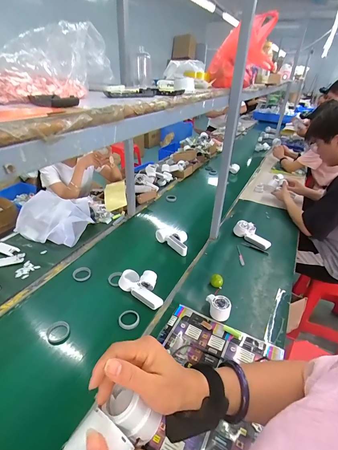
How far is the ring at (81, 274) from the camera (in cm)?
90.6
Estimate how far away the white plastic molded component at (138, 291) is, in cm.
82.6
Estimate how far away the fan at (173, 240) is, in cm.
106.3
